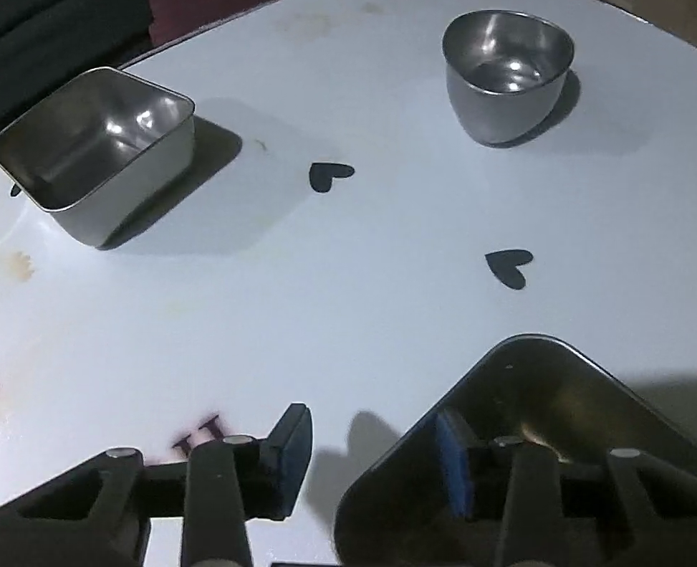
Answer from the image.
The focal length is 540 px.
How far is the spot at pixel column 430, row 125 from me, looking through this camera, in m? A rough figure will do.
0.32 m
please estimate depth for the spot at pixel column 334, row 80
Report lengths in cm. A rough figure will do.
36 cm
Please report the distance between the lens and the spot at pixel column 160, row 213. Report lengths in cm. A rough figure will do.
29 cm
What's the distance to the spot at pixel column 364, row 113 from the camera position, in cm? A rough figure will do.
33 cm
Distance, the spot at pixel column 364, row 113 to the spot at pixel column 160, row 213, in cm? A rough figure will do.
14 cm
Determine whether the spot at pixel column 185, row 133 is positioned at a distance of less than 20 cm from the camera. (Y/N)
N
